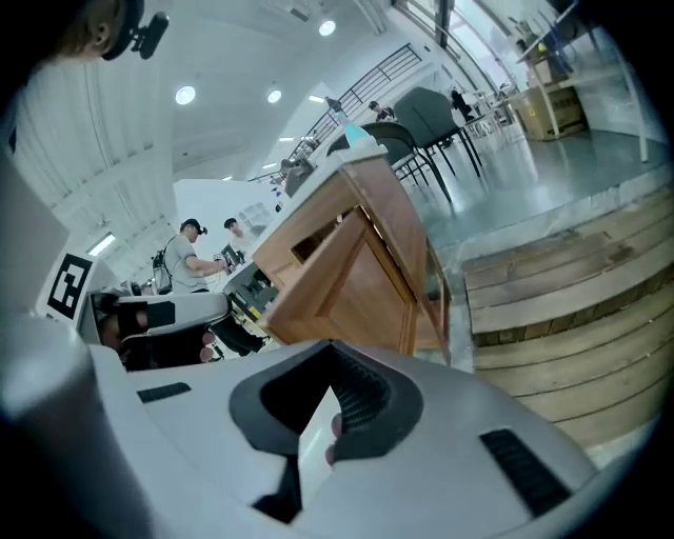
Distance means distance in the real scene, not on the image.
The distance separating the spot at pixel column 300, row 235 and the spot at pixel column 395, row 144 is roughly 28 in.
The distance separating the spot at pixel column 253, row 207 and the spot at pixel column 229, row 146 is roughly 162 in.
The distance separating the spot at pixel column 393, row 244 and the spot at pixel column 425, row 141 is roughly 52 in.
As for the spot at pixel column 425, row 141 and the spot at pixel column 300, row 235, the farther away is the spot at pixel column 425, row 141.
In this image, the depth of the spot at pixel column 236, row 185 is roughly 151 in.
